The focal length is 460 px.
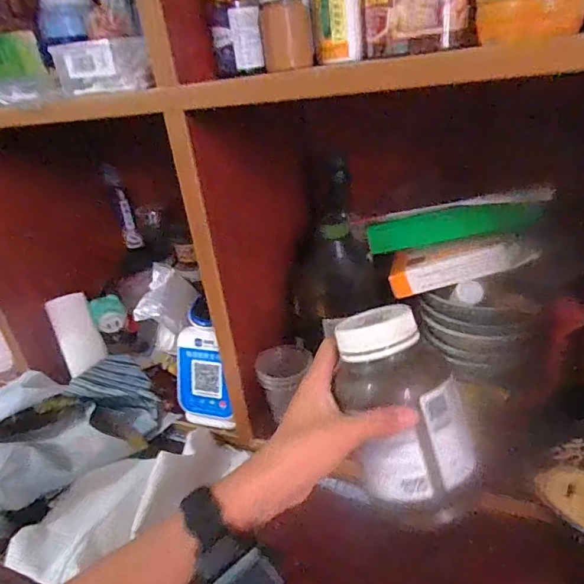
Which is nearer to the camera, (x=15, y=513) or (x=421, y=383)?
(x=421, y=383)

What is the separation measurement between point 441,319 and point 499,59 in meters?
0.297

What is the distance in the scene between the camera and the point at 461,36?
0.328 meters

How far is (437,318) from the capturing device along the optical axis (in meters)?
0.540

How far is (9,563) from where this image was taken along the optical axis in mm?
456

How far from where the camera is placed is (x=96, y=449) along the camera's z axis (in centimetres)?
56.3

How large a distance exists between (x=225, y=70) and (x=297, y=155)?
178 millimetres

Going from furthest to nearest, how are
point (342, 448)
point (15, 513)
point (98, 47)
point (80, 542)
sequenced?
point (15, 513) → point (80, 542) → point (98, 47) → point (342, 448)

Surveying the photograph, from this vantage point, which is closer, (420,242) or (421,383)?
(421,383)

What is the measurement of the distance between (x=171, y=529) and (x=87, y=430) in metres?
0.298

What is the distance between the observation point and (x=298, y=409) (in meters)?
0.377

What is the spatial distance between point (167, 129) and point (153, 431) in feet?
1.238

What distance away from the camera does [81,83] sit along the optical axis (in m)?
0.424

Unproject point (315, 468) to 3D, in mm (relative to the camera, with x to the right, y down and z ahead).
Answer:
(18, 133, 345)

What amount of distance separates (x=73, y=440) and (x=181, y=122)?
0.417 meters

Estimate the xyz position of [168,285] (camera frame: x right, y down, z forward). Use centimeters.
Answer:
(-17.7, -0.9, 65.7)

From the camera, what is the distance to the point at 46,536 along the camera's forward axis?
0.479 m

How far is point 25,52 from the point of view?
22.54 inches

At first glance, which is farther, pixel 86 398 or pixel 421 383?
pixel 86 398

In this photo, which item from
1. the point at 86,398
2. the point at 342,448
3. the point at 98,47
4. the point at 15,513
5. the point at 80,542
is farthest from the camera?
the point at 86,398

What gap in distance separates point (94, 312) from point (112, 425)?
19.5 cm

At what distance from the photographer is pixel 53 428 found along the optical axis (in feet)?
1.905

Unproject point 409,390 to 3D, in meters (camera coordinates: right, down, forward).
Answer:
(0.092, 0.077, 0.360)
